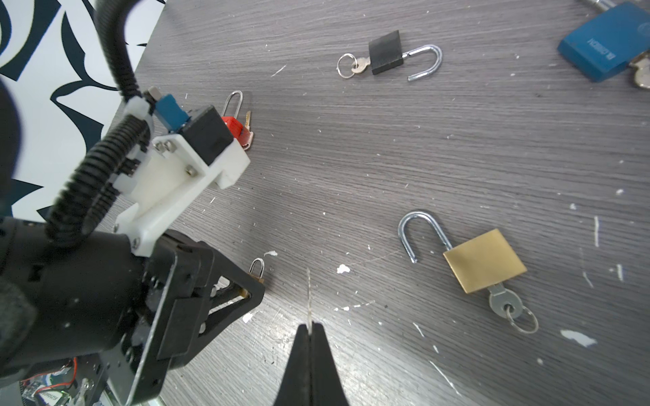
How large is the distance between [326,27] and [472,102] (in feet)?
0.62

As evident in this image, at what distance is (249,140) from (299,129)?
7.0 cm

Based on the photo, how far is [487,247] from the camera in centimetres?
14.4

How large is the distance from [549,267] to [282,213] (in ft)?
0.65

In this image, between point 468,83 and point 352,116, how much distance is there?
0.10m

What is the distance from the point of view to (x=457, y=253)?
151mm

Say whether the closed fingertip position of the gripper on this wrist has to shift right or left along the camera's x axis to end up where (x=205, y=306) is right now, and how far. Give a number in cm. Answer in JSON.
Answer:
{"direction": "left", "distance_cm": 5.7}

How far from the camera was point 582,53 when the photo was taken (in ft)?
0.48

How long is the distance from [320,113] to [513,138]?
0.536ft

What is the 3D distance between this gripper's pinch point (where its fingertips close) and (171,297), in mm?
66

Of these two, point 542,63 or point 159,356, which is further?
point 542,63

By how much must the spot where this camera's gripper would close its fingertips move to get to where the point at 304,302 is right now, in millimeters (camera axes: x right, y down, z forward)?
(-4, 29, 104)

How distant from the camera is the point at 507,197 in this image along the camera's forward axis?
15.4 centimetres

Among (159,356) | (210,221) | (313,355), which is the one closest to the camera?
(313,355)

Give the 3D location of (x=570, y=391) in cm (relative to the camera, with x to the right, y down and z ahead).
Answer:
(13.8, 9.2, 12.0)

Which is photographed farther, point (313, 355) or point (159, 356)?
point (159, 356)

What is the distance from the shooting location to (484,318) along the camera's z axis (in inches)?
5.64

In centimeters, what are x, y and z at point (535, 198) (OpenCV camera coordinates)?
(14.6, -0.4, 14.7)

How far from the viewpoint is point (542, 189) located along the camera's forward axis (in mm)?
146

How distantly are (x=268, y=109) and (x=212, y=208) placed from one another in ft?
0.44

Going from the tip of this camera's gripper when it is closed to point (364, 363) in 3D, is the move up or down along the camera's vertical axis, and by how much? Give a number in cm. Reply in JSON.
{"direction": "down", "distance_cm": 5.8}

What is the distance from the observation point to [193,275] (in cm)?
11.3

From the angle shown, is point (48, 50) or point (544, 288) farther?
point (48, 50)

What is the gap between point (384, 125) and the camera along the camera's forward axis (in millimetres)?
208

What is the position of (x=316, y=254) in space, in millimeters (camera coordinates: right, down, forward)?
(5, 42, 205)

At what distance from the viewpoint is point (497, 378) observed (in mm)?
134

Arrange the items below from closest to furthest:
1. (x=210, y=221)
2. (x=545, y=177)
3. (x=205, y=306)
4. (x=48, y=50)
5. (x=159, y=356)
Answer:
1. (x=159, y=356)
2. (x=205, y=306)
3. (x=545, y=177)
4. (x=210, y=221)
5. (x=48, y=50)
